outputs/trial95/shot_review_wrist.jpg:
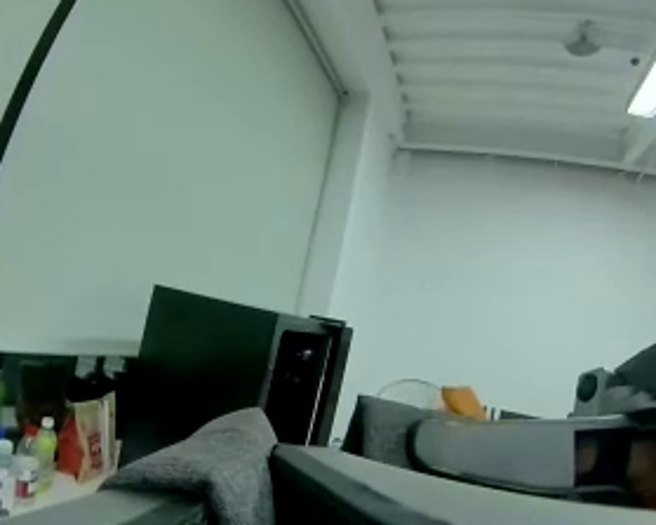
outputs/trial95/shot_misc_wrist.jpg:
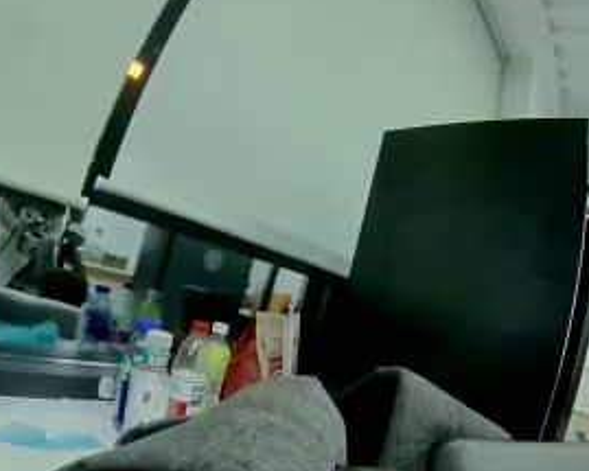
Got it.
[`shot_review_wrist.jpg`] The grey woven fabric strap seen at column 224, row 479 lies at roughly 8.0 cm from the camera.
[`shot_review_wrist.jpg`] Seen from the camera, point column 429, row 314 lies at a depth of 289.6 cm.
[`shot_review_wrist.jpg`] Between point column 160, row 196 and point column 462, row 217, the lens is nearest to point column 160, row 196.
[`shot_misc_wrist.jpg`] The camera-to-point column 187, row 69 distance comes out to 59.7 cm.
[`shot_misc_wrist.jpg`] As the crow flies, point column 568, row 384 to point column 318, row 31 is 101.1 cm.
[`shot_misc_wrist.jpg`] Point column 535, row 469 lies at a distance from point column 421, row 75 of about 134.0 cm.
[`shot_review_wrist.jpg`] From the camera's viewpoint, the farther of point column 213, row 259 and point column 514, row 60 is point column 514, row 60.
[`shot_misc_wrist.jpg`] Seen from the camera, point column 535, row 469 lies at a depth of 8.5 cm.
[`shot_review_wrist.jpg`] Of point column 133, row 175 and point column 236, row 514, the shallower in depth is point column 236, row 514.
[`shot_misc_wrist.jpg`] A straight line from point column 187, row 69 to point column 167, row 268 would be 71.3 cm long.
